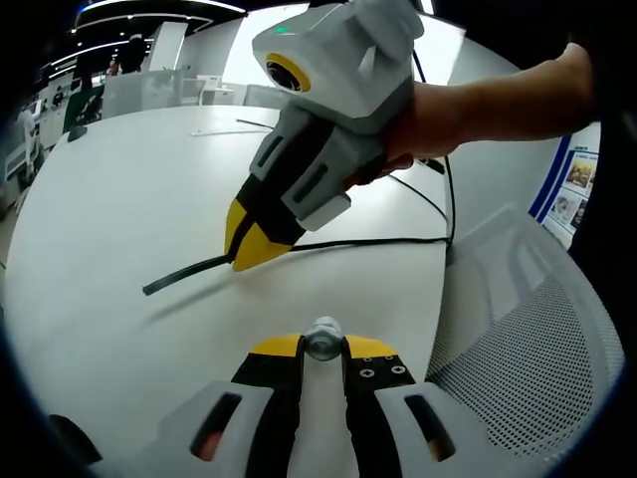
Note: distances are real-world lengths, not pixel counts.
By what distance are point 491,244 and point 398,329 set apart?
0.907 ft

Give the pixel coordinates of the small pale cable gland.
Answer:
(321, 339)

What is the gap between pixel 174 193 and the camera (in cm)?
20.8

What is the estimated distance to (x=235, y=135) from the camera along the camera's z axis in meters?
0.457

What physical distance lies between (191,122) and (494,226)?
816mm

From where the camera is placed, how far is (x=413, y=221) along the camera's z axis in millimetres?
383

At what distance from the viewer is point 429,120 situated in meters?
0.105

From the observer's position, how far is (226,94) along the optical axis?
105.43 inches

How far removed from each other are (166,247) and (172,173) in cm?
15.9

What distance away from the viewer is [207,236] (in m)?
0.179

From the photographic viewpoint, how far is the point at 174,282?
12.1cm

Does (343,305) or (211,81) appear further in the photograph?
(211,81)

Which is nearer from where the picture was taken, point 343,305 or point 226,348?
point 226,348

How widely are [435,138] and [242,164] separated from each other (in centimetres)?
30.9

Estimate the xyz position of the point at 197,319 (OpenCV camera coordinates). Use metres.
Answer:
(-0.085, 0.053, 0.119)

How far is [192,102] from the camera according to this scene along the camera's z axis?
2345mm

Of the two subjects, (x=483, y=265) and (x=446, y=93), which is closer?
(x=446, y=93)

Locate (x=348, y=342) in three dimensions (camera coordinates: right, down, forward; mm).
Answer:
(14, 54, 105)
